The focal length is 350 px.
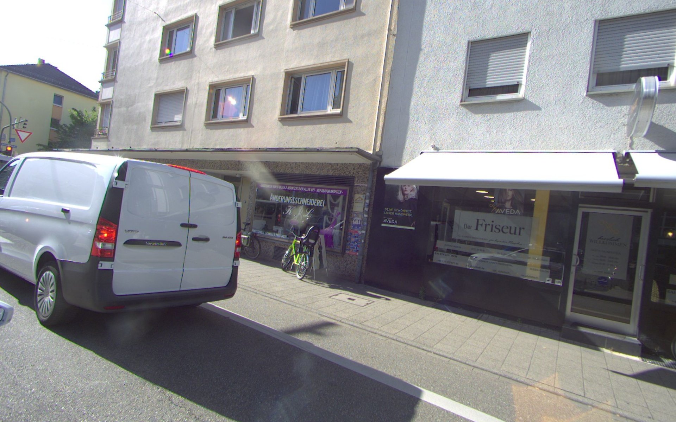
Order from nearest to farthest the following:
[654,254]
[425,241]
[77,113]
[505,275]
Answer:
[654,254], [505,275], [425,241], [77,113]

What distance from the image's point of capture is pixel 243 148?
37.0ft

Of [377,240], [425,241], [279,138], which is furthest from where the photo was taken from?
[279,138]

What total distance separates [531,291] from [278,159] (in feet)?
23.2

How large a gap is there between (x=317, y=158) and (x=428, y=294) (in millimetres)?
4226

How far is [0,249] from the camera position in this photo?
4574 mm

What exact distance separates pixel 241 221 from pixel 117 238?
1572mm

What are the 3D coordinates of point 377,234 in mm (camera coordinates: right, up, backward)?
(926, -325, -8372)

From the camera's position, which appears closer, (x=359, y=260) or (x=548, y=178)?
(x=548, y=178)

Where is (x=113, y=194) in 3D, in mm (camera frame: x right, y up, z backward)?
(-2196, 245, -3382)

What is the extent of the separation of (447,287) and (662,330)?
3.39m

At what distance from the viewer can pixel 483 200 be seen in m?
15.3

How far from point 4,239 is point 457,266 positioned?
7.46 meters

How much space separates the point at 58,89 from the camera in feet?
134

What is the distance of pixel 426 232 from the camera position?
7.69 m

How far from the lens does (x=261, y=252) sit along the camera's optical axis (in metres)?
10.2

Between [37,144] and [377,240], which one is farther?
[37,144]

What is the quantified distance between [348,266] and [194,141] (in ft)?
26.0

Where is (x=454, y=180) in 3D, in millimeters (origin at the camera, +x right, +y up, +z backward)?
(1851, 624, -5604)

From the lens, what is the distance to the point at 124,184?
3.45 m

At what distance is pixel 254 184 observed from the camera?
1094 cm

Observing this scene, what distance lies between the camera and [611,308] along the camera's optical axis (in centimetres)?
839
